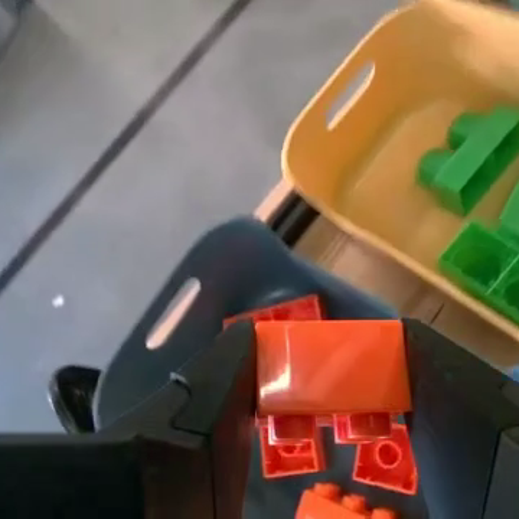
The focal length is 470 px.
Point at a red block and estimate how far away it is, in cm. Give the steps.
Position in the image: (297, 459)
Endpoints: (261, 453), (321, 450)
Size in pixels = sqrt((321 - 261)**2 + (453 - 450)**2) = 60 px
Physical size ~ 3.5 cm
Depth = focal length * physical size / size in pixels = 470 * 3.5 / 60 = 27.4 cm
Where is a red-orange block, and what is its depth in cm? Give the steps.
Position in the image: (332, 362)
Endpoints: (332, 322), (333, 413)
Size in pixels = sqrt((333 - 332)**2 + (413 - 322)**2) = 91 px
Physical size ~ 1.8 cm
Depth = focal length * physical size / size in pixels = 470 * 1.8 / 91 = 9.3 cm
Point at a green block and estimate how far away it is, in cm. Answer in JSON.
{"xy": [489, 264], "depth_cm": 25.5}
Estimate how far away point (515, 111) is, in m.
0.277
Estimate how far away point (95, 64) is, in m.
2.014
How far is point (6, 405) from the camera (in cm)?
150.2
